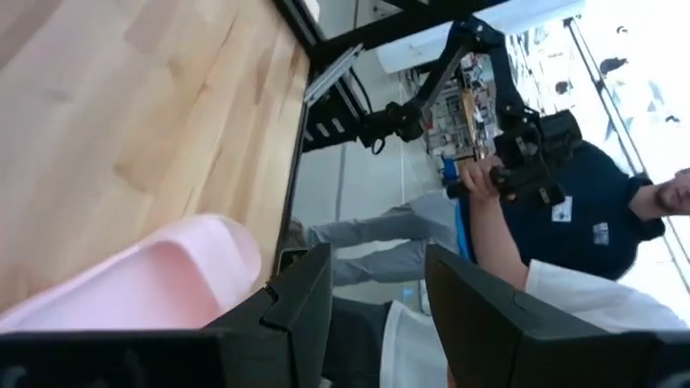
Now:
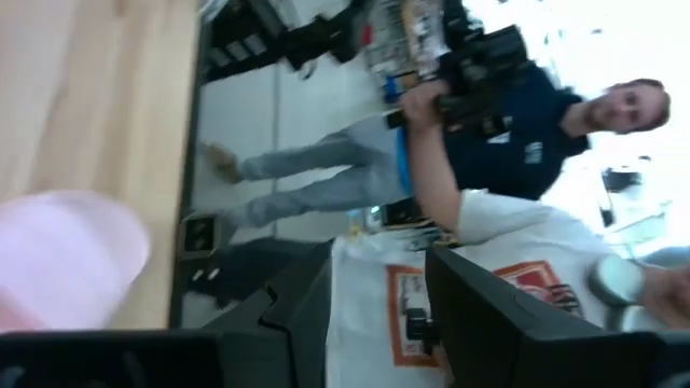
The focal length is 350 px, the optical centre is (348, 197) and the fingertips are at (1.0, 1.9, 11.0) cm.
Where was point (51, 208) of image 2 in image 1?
[210, 222]
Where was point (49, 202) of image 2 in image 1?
[211, 217]
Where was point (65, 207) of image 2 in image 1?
[217, 222]
